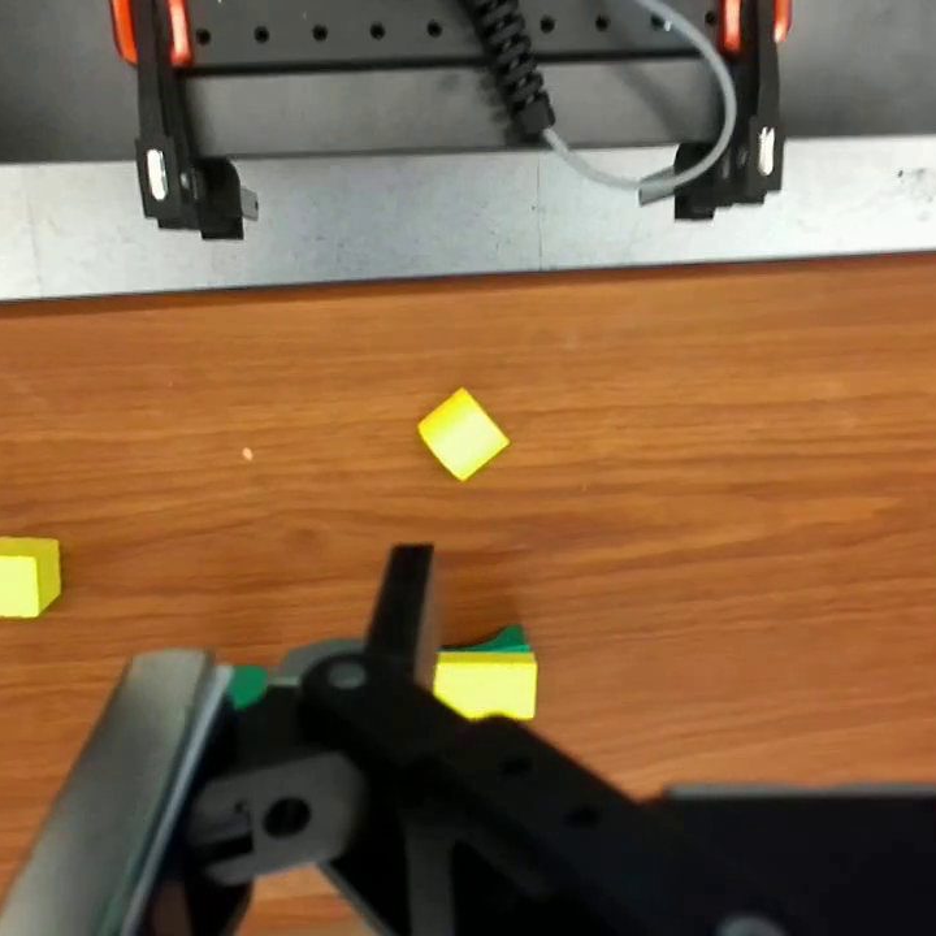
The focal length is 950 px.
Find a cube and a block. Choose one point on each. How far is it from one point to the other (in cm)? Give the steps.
Cube: pixel (11, 581), depth ≈ 42.7 cm
Block: pixel (488, 685), depth ≈ 46.2 cm
Offset in the image plane ≈ 21.8 cm
Depth offset = 46.2 - 42.7 = 3.5 cm
Distance = √(offset in the image plane² + depth offset²) = √(21.8² + 3.5²) = 22.1 cm
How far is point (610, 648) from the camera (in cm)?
50.9
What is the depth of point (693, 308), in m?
0.469
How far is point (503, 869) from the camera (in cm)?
8.3
